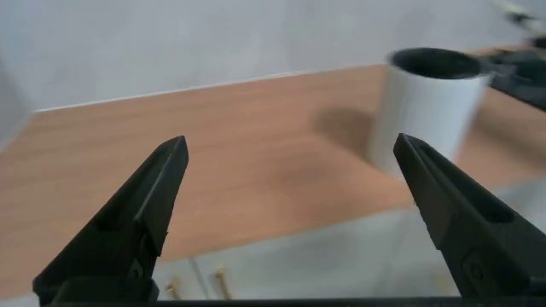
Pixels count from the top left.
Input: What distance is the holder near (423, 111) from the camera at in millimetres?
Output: 424
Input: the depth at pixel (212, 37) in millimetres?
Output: 789
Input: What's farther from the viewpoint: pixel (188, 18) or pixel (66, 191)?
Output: pixel (188, 18)
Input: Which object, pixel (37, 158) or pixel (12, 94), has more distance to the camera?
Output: pixel (12, 94)
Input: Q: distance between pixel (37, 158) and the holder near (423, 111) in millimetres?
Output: 790
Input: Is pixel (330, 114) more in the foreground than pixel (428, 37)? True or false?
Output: true
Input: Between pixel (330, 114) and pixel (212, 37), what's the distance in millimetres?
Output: 407
